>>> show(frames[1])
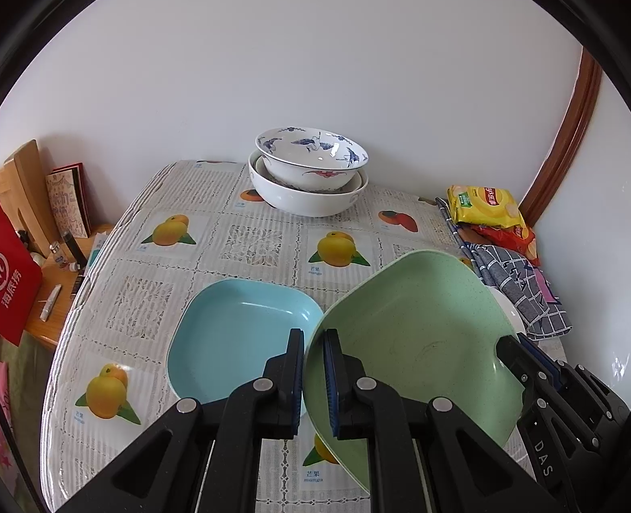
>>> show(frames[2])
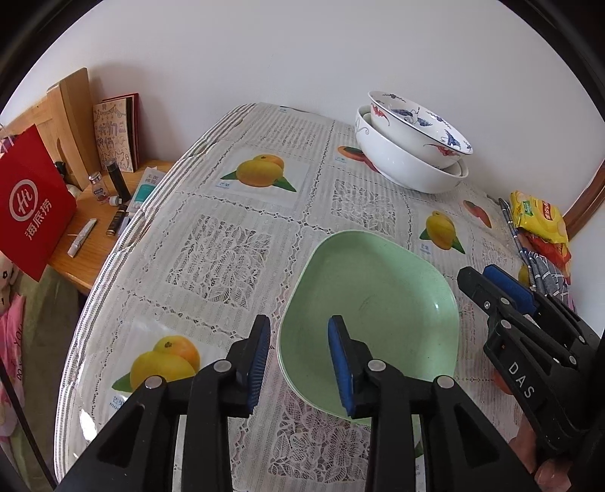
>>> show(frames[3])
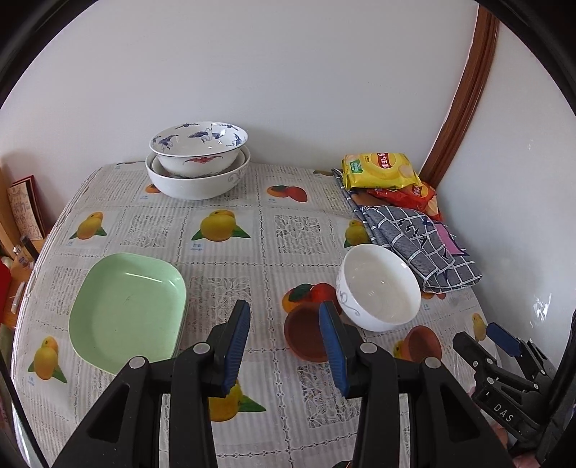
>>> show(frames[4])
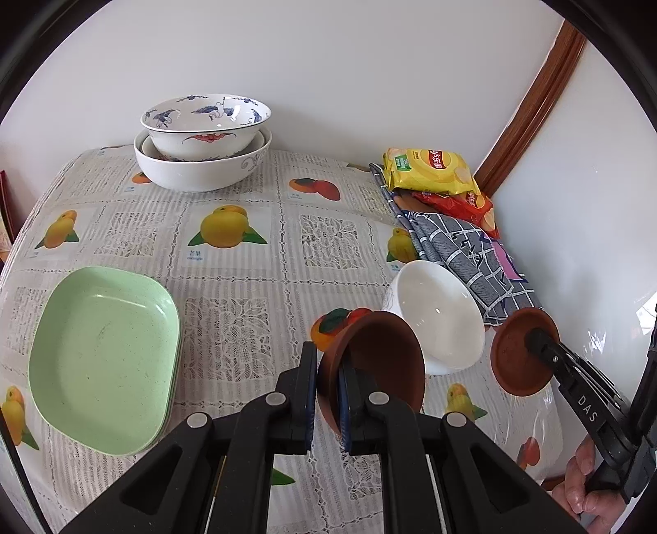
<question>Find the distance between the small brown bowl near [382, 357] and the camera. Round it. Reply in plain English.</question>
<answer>The depth is 0.14 meters.</answer>
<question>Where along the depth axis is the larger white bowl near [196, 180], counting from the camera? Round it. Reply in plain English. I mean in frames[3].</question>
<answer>0.30 meters or so.</answer>
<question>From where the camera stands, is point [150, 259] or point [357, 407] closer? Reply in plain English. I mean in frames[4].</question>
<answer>Going with point [357, 407].</answer>
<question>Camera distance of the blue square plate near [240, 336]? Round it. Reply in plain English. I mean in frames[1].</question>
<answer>Close to 0.23 meters.</answer>
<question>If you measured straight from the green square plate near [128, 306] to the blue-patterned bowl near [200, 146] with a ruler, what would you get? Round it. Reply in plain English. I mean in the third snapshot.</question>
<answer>I get 0.35 meters.</answer>
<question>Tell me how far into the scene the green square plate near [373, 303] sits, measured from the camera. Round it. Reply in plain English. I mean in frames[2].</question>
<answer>It's 0.19 meters away.</answer>
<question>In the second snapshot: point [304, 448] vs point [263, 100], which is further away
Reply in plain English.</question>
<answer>Point [263, 100] lies farther out.</answer>
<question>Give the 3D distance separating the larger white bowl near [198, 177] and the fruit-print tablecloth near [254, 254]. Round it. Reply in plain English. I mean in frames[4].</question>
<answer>It's about 0.11 meters.</answer>
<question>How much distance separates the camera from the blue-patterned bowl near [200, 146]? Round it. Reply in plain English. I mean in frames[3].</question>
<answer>About 0.40 meters from the camera.</answer>
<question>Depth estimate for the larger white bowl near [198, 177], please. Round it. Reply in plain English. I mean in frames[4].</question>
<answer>That's 0.24 meters.</answer>
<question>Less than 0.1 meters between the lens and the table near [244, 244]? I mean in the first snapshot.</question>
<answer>nope</answer>
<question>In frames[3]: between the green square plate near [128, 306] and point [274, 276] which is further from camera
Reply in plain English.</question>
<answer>The more distant is point [274, 276].</answer>
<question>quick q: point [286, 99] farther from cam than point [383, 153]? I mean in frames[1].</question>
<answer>nope</answer>
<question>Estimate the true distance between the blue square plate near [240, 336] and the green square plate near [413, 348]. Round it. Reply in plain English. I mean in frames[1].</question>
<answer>It comes to 0.17 meters.</answer>
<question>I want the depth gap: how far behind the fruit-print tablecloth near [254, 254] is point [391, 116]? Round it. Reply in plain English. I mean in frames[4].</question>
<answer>About 0.15 meters further away.</answer>
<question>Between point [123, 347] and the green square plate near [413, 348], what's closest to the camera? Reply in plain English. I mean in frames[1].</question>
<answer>The green square plate near [413, 348] is closer to the camera.</answer>
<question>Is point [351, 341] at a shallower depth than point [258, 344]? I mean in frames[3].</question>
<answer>yep</answer>
